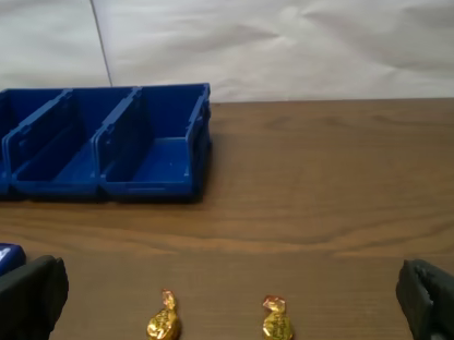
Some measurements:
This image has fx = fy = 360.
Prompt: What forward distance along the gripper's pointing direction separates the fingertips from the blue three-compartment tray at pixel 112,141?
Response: 10.6 inches.

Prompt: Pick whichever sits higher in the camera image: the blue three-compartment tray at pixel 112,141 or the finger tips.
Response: The blue three-compartment tray at pixel 112,141.

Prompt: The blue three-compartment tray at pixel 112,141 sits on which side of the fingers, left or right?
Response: Left.

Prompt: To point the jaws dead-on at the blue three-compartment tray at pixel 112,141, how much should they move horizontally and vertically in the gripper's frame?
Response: Left 5.4 inches, down 3.9 inches.

